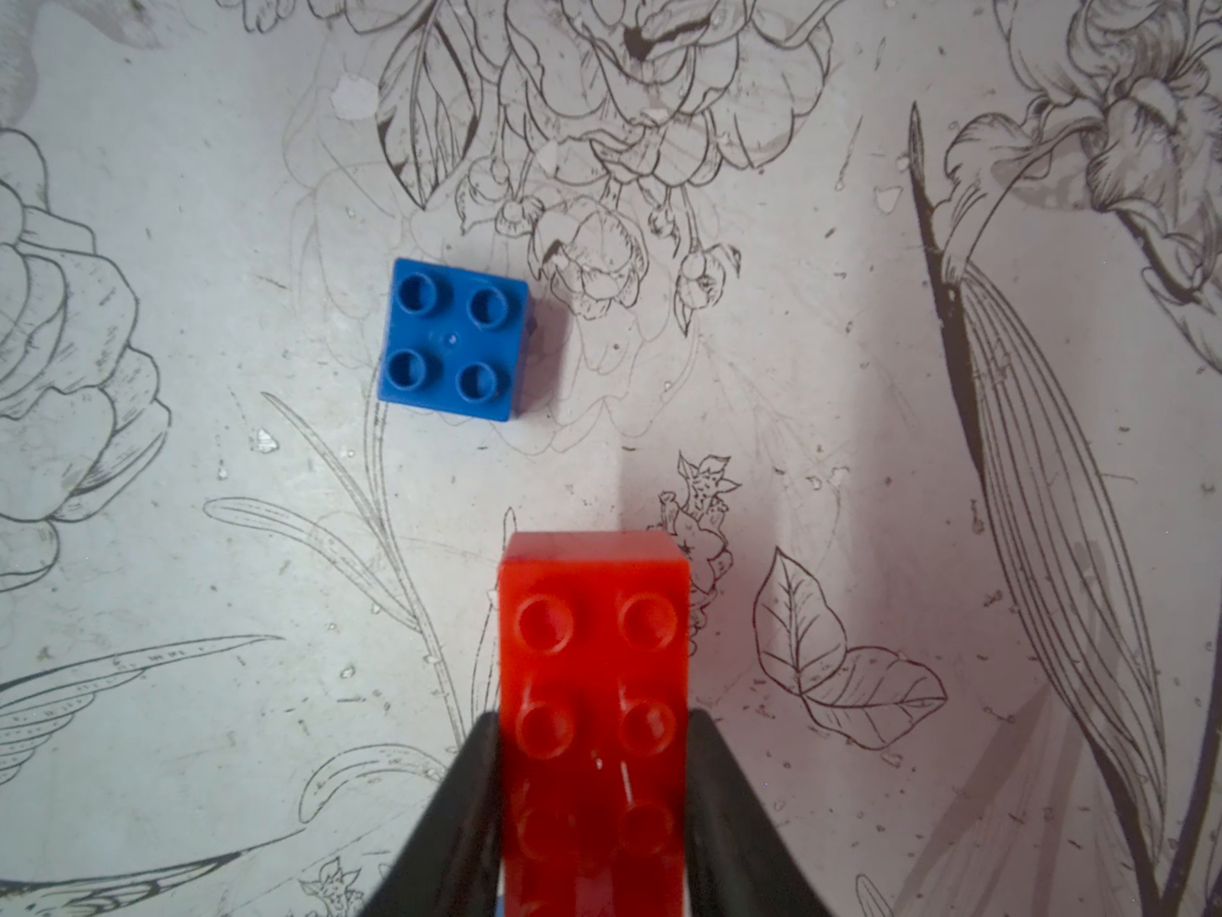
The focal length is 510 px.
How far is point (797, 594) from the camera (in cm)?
14.7
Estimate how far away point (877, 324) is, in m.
0.14
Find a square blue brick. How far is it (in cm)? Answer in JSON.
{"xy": [460, 313], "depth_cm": 12.0}
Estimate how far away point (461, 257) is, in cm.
13.8
